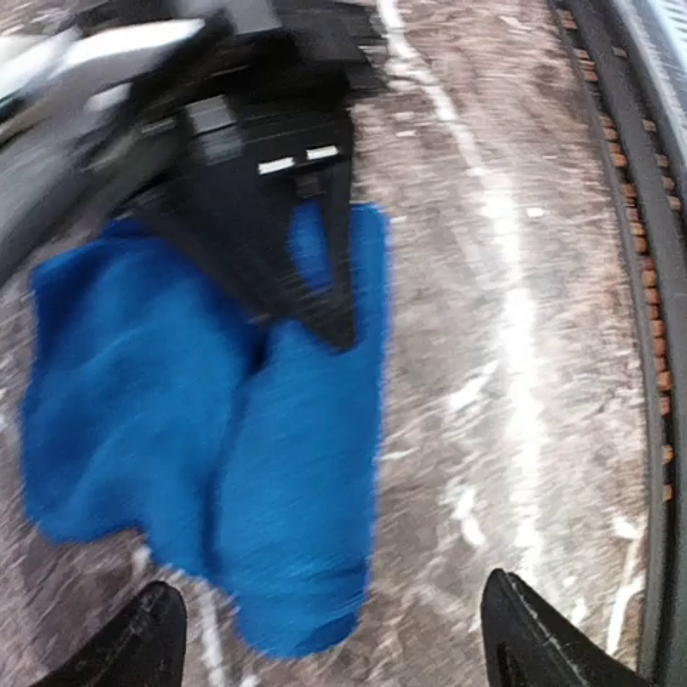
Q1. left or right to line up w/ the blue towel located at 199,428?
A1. Left.

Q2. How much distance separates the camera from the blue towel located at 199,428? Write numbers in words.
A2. Eighteen centimetres.

